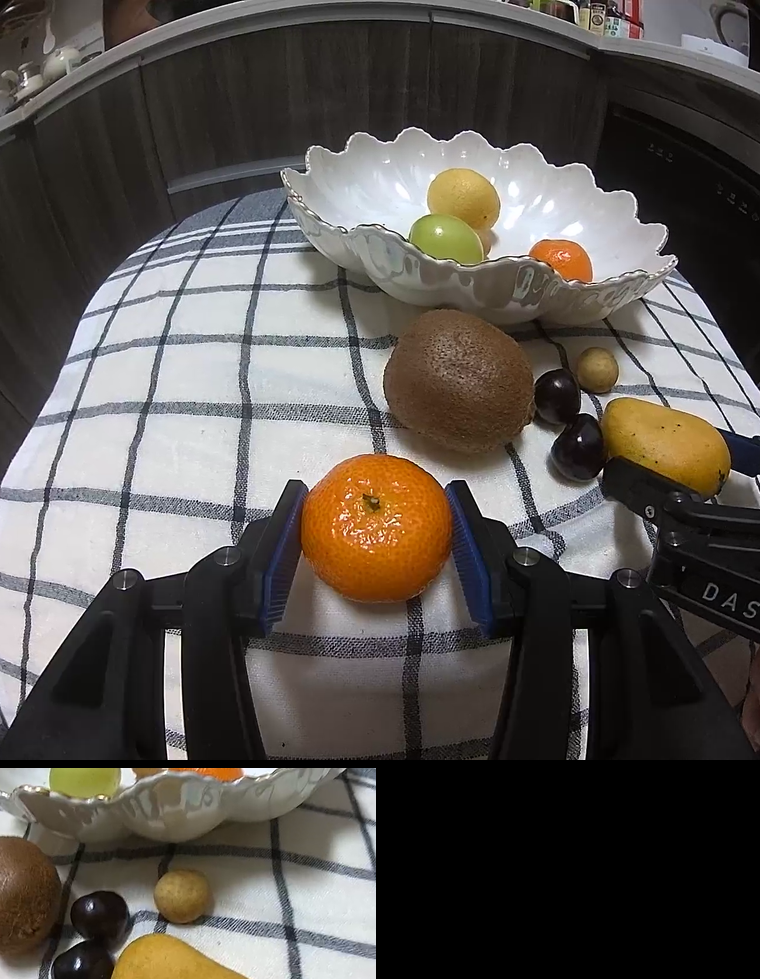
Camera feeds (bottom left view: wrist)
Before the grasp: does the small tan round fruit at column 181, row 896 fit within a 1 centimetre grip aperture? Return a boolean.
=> false
